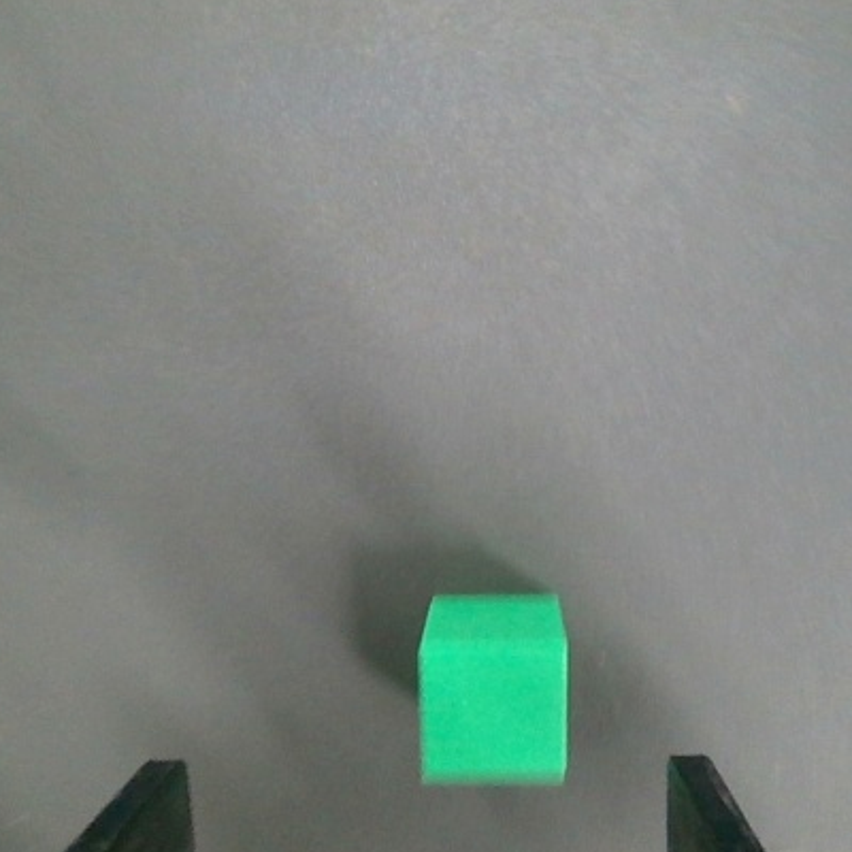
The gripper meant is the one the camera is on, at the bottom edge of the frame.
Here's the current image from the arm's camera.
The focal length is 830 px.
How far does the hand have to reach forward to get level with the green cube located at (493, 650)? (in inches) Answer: 1.0
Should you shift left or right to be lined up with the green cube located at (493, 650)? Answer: right
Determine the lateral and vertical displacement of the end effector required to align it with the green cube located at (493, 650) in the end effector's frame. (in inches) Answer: right by 0.5, up by 1.0
